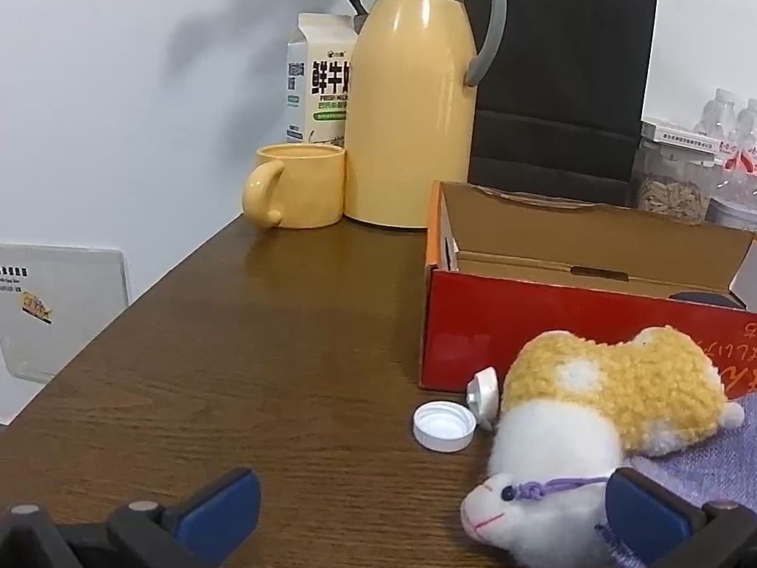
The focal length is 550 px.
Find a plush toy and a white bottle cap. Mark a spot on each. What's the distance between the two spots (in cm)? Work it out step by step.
Plush toy: at (580, 403), depth ≈ 21.3 cm
White bottle cap: at (443, 425), depth ≈ 25.8 cm
Gap in the image plane ≈ 5.7 cm
Depth gap = 25.8 − 21.3 = 4.5 cm
Total distance = √(gap in the image plane² + depth gap²) = √(5.7² + 4.5²) = 7.3 cm
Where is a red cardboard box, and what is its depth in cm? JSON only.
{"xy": [568, 252], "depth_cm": 49.0}
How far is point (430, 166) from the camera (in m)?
0.539
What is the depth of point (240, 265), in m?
0.442
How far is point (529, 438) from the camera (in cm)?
20.3
